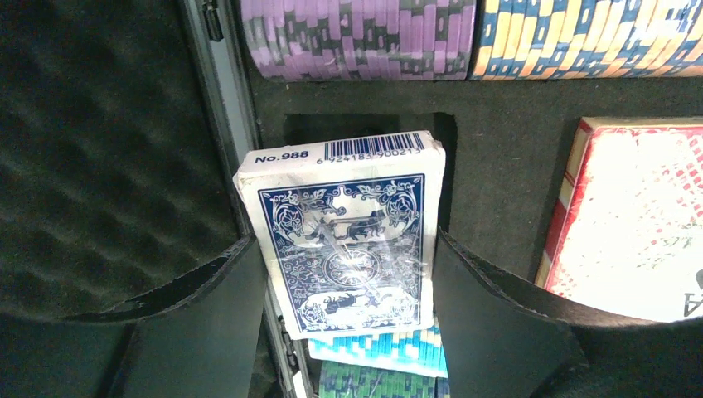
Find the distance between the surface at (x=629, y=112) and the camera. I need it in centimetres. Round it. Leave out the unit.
12

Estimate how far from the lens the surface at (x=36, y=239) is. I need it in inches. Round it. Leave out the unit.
6

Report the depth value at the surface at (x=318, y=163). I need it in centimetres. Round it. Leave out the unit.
11

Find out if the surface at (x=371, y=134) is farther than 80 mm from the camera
yes

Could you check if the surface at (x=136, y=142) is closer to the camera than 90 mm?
no

